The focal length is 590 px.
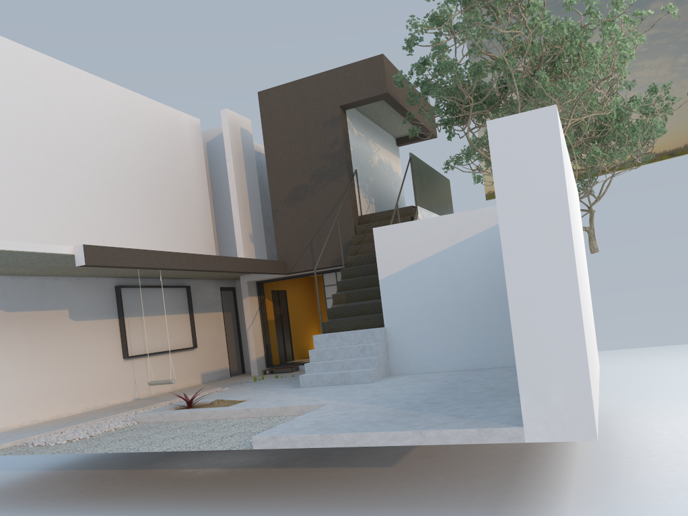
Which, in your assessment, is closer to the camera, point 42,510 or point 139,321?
point 42,510

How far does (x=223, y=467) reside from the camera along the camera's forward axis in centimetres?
729

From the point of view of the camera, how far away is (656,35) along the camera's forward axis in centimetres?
1956

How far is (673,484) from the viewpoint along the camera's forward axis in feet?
15.7

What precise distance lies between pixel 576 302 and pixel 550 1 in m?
20.7

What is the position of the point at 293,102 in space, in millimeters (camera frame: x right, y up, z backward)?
(-1010, 3074, -12163)

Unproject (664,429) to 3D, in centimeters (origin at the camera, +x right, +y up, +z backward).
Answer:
(365, -195, -663)

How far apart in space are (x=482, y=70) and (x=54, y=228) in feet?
23.1

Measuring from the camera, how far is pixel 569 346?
4129 millimetres

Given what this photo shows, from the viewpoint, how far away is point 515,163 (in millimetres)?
4345

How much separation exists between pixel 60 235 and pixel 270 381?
4.15 meters

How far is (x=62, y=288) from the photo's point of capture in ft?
30.8

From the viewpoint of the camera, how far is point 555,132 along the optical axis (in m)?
4.25

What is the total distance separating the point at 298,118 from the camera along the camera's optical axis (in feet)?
39.7

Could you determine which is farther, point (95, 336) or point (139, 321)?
point (139, 321)

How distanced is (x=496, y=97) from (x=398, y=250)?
366 centimetres

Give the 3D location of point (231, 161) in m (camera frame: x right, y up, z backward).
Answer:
(-2.41, 2.07, -13.06)

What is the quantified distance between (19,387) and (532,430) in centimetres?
734

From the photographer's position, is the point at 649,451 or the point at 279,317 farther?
the point at 279,317

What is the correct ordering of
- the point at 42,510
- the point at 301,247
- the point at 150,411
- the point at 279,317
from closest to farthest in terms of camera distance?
1. the point at 42,510
2. the point at 150,411
3. the point at 301,247
4. the point at 279,317

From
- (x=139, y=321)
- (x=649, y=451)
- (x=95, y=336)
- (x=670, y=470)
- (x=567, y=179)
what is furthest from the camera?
(x=139, y=321)

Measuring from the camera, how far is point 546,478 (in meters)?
5.33

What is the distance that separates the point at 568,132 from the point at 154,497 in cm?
1301
